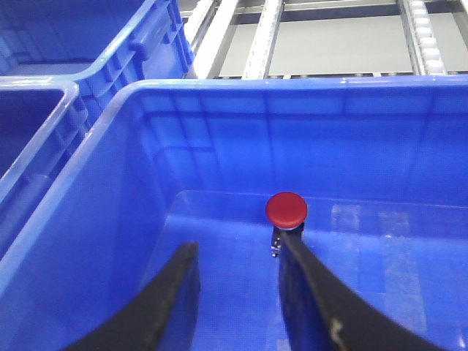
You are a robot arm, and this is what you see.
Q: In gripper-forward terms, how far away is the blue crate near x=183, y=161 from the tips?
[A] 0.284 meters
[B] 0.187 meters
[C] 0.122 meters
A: [A] 0.284 meters
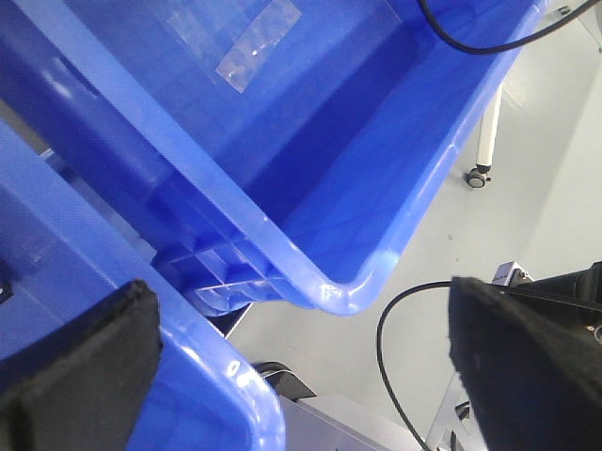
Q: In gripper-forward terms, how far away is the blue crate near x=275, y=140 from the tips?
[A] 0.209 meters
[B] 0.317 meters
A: [B] 0.317 meters
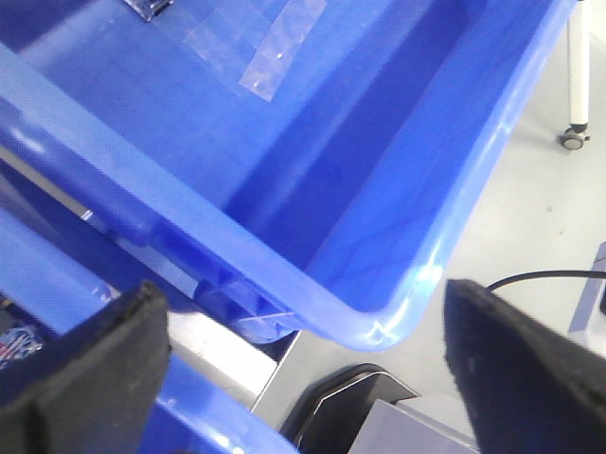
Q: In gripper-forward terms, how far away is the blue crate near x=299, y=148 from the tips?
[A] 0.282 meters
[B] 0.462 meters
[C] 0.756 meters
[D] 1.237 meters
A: [A] 0.282 meters
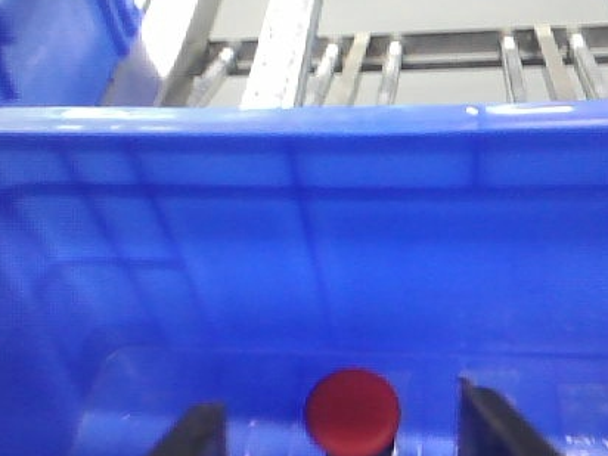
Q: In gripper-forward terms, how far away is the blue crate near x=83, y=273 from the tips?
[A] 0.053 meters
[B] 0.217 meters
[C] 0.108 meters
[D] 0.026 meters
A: [B] 0.217 meters
